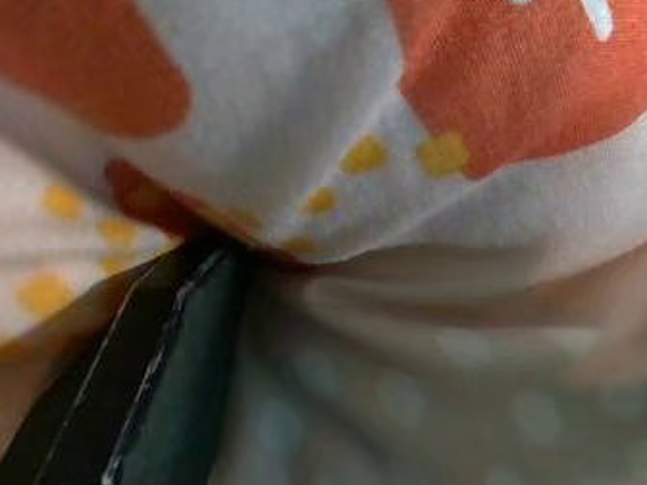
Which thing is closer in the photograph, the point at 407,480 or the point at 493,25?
the point at 493,25

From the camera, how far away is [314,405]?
0.100 meters

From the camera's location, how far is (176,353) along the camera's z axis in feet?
0.272

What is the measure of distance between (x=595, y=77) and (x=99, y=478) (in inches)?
2.26

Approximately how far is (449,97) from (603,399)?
0.154 ft

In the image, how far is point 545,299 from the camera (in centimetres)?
9.4

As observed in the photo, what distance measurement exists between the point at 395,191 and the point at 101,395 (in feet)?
0.110

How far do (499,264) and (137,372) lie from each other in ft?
0.133

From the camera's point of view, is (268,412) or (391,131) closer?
(391,131)

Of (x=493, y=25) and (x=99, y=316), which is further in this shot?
(x=99, y=316)

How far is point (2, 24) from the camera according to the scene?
67mm

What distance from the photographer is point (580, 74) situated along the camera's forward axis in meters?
0.073

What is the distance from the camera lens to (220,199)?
0.083 m

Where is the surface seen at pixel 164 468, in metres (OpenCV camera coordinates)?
(-0.015, 0.022, 0.082)

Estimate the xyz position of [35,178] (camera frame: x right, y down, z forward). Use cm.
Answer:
(-2.8, -0.7, 8.2)

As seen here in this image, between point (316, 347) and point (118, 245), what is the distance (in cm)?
2.7

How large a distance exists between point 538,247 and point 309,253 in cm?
2.6

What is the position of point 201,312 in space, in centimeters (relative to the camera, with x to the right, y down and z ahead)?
(-1.3, 0.7, 9.0)

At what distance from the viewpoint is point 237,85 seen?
0.069 metres

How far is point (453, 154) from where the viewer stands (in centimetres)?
7.6

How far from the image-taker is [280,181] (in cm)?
7.8
